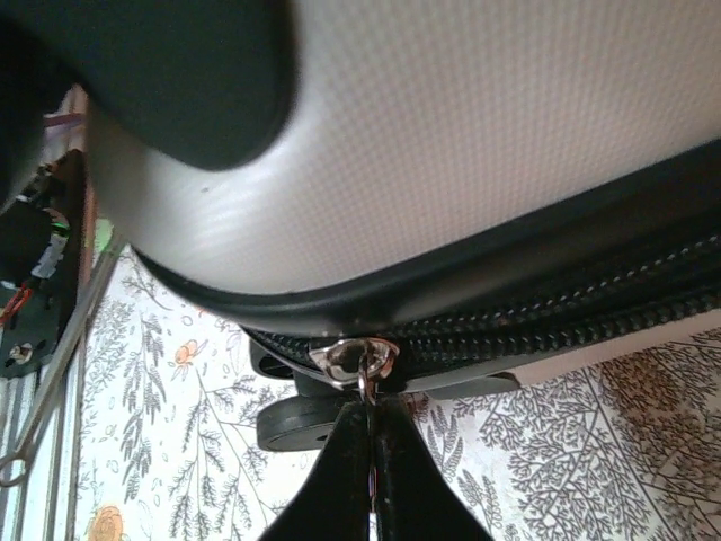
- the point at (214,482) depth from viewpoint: 22.0 cm
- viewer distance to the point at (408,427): 7.7 cm
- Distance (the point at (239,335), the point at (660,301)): 21.6 cm
